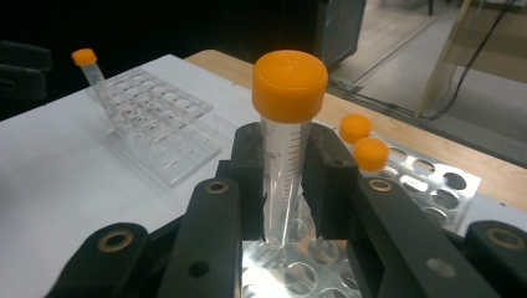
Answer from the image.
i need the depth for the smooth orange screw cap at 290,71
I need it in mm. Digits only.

67

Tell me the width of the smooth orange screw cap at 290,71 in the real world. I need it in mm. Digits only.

18

